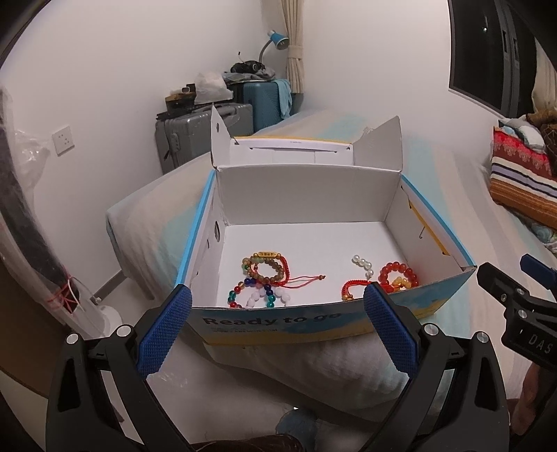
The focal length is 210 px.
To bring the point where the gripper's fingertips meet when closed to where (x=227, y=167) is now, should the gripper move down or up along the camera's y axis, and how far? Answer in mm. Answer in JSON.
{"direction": "up", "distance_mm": 130}

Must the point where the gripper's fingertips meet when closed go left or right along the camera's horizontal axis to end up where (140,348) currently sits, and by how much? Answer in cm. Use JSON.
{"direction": "left", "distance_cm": 4.9}

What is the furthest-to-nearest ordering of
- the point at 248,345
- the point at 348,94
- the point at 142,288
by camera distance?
the point at 348,94 > the point at 142,288 > the point at 248,345

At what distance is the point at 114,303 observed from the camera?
784mm

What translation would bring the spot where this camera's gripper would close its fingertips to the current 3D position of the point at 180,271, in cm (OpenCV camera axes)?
(-8.8, 0.4, 4.9)

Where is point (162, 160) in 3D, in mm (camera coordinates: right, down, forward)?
(-543, -322, 879)

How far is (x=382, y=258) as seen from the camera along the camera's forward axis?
34.0 cm

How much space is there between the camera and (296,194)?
36.3cm

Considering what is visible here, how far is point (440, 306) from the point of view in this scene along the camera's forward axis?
0.233 meters

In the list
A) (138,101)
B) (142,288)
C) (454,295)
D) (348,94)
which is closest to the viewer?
(454,295)

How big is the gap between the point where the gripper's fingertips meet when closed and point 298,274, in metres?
0.192

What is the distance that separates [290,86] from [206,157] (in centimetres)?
89.8

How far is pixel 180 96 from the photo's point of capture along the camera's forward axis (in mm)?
746

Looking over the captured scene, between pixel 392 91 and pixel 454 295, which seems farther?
pixel 392 91

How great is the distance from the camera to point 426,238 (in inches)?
11.01

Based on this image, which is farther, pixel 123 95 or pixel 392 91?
pixel 392 91

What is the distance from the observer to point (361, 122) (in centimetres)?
112.1

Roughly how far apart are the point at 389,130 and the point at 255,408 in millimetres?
902

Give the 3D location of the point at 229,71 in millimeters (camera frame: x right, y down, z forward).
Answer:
(-282, -939, 1004)

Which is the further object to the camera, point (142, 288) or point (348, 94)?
point (348, 94)

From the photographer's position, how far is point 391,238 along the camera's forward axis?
1.238 ft

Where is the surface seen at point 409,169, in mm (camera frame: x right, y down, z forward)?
(532, -238, 719)

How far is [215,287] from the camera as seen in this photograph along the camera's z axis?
28.4cm

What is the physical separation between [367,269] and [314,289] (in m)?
0.100

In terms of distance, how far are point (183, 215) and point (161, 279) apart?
0.139 meters

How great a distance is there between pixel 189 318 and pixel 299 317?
0.323ft

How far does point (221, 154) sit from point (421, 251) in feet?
1.341
